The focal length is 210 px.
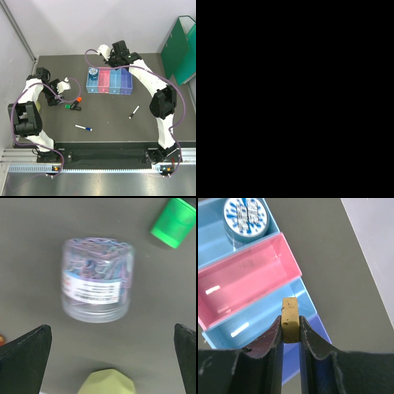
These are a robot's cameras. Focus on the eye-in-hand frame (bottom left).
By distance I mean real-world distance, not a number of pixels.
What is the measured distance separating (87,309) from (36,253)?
88mm

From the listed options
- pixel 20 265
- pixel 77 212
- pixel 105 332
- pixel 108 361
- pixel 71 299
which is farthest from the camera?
pixel 108 361

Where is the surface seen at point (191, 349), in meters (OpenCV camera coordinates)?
(0.051, 0.029, 0.111)

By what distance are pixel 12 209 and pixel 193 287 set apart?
7.21 inches

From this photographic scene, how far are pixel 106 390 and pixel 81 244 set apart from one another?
161mm

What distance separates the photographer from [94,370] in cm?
27.8

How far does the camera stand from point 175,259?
0.19m

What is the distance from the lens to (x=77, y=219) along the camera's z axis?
0.624 ft

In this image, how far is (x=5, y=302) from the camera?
0.25 meters

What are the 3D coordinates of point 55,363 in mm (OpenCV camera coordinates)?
(-57, 91, 284)

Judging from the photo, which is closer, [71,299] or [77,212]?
[71,299]

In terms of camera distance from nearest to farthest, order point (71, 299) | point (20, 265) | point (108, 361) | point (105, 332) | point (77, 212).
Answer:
point (71, 299)
point (77, 212)
point (20, 265)
point (105, 332)
point (108, 361)

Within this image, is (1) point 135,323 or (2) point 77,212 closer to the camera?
(2) point 77,212

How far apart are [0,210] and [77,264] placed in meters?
0.10

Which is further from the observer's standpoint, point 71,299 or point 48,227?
point 48,227

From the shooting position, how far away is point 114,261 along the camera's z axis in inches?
6.30

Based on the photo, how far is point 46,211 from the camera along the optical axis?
0.629 feet

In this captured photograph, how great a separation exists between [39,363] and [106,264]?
3.22 inches

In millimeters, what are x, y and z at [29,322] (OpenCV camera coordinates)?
(-81, 32, 257)

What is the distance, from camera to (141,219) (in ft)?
0.59

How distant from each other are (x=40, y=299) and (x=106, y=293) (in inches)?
4.21

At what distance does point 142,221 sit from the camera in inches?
7.11

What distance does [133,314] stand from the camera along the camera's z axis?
0.23 meters
